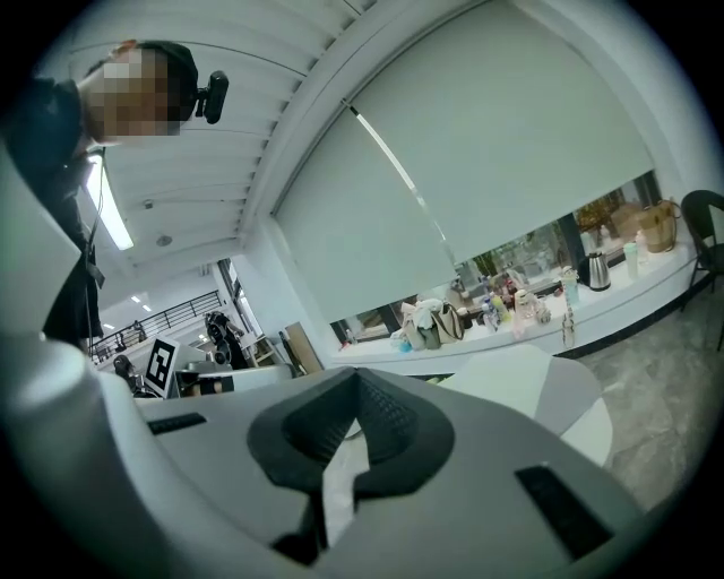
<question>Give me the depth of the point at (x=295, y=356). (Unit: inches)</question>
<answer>111.9 in from the camera.</answer>
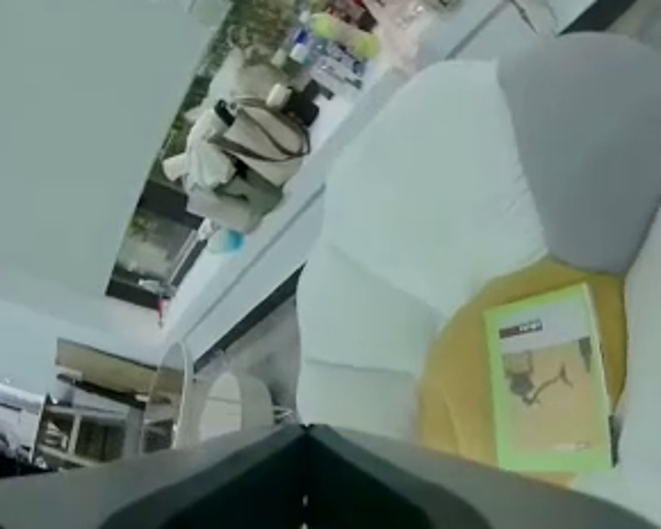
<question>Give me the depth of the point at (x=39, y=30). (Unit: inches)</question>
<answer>27.6 in from the camera.</answer>
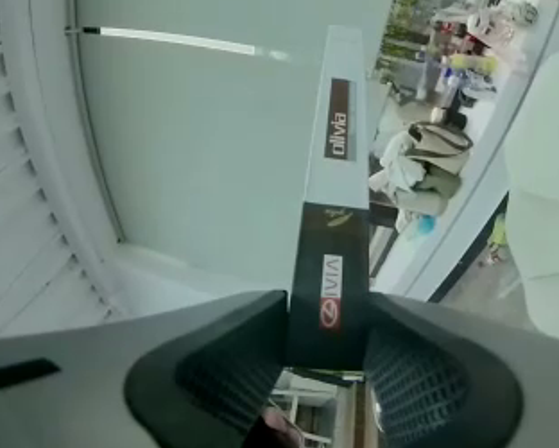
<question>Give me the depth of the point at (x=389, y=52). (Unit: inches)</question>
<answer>46.3 in from the camera.</answer>
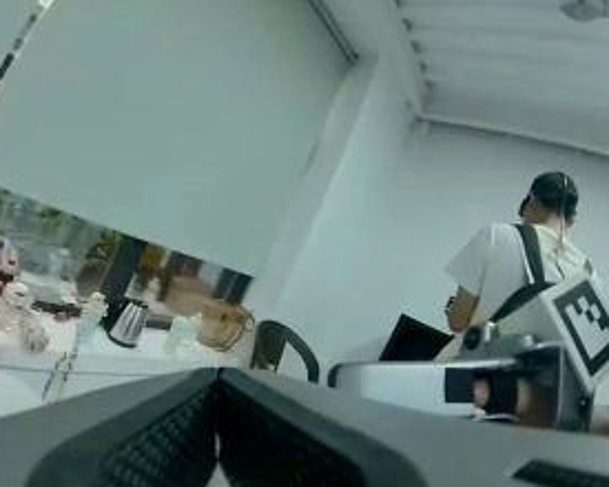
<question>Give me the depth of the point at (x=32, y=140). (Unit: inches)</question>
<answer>33.9 in from the camera.</answer>
